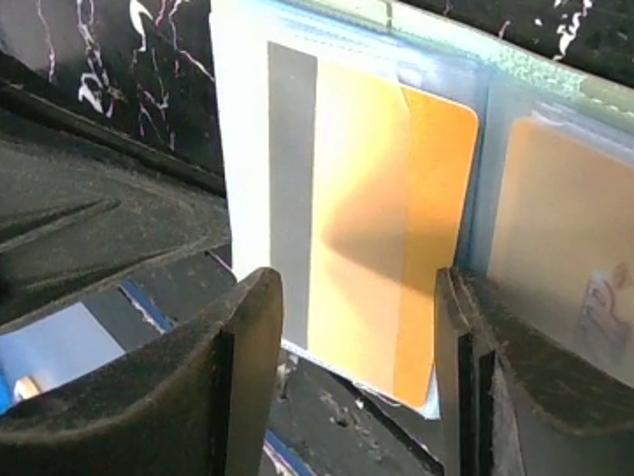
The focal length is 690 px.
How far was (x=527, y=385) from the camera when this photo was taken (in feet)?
0.26

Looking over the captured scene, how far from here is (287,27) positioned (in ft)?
0.48

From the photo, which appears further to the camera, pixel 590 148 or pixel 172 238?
pixel 172 238

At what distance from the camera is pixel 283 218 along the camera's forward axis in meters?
0.17

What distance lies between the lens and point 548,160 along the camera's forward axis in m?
0.12

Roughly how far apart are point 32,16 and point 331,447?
204 mm

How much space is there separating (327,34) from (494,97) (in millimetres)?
39

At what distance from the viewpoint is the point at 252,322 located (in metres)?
0.12

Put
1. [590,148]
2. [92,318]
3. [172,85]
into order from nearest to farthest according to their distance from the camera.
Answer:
[590,148]
[172,85]
[92,318]

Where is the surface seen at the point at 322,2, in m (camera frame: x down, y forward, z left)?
(-0.050, 0.145, -0.001)

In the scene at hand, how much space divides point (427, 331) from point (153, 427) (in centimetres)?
9.7

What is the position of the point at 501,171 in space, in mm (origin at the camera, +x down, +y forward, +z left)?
(-12, 125, -34)

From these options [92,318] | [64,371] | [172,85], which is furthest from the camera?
[64,371]

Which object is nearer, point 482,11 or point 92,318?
point 482,11

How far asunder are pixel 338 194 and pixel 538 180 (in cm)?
5.0

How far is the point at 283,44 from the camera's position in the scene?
14.9 cm

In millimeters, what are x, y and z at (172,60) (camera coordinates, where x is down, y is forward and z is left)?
(-54, 214, 43)

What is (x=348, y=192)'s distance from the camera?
0.504ft

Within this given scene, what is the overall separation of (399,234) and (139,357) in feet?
0.23

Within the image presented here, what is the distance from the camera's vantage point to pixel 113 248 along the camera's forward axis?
202 millimetres

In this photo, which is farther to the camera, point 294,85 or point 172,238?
point 172,238

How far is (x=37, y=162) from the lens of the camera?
0.18 metres

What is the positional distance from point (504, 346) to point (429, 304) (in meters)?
0.06
